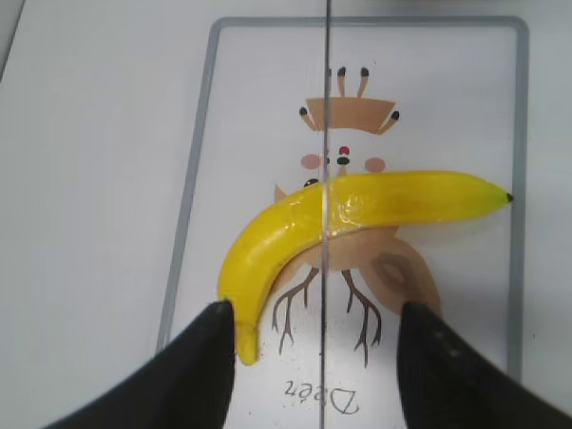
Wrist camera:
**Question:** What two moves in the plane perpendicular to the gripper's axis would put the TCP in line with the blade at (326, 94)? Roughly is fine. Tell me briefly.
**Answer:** It's 10 mm right and 37 mm up.

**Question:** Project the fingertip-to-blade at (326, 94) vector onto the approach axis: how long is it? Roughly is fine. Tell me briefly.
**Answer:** 233 mm forward.

